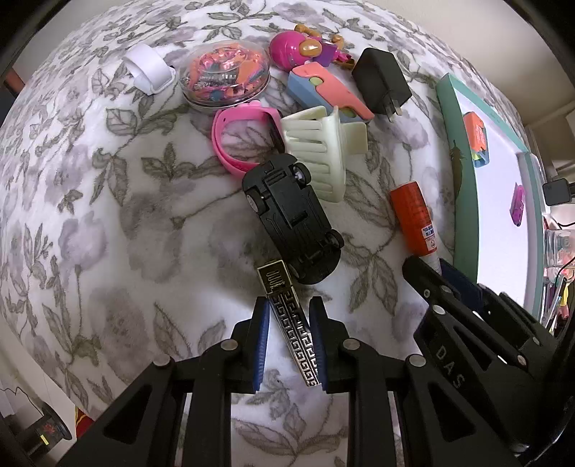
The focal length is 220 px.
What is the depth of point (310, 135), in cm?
9.8
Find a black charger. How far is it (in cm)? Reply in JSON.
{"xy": [382, 84], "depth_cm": 12.1}
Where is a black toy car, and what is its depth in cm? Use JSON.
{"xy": [278, 192], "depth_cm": 10.6}
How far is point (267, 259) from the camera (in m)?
0.133
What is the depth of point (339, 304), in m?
0.136
